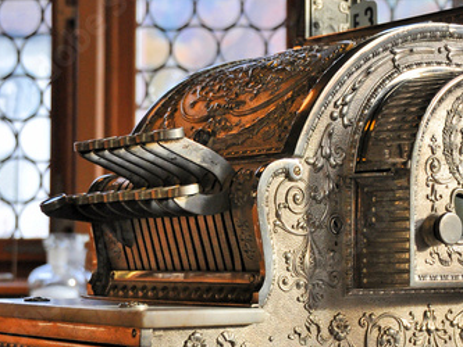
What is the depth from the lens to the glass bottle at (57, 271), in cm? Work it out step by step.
Opposite edges: (58, 233), (58, 298)
Actual span across the view ≈ 19.5 cm
Span in pixels = 298 - 233 = 65 px
Focal length ≈ 1020 px
Distance from the camera = focal length * actual span / span in pixels = 1020 * 19.5 / 65 = 306.0 cm
